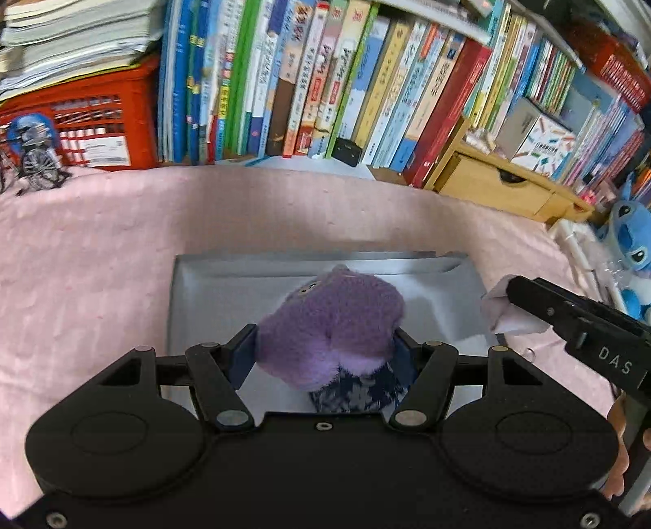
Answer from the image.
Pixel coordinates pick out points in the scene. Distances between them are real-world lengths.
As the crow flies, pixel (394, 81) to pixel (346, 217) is 18.2 centimeters.
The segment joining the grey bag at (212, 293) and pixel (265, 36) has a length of 25.9 centimeters.
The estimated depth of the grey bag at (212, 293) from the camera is 24.5 centimeters.
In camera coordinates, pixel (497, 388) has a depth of 6.4 centimeters.
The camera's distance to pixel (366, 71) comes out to 31.2 centimeters.
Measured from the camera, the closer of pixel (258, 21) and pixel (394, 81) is pixel (258, 21).
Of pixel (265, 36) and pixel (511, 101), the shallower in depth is pixel (265, 36).
